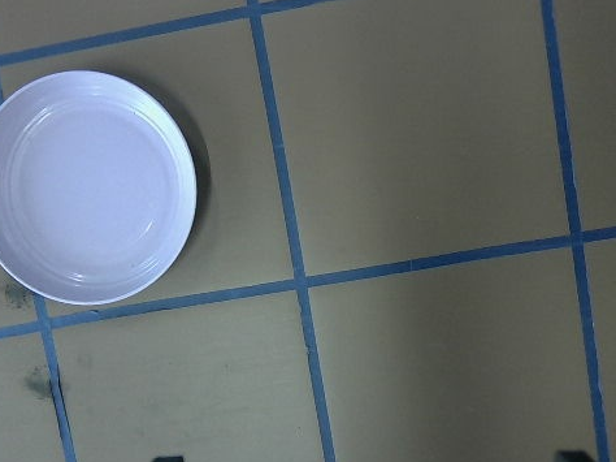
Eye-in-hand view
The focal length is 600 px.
### what is distance of the lavender plate located at (83,188) to the camera
Use cm.
53.9

### What's the z-distance of the spot at (298,94) from the camera? Use cm.
52.2

### Work out how far the lavender plate located at (83,188) is from the spot at (98,204). Use cm.
1.9

### In this picture, how far from the camera is the spot at (289,77)? Use cm.
52.2

### Judge whether the spot at (524,125) lies more than 20 cm away from the camera. Reply YES or NO.
YES

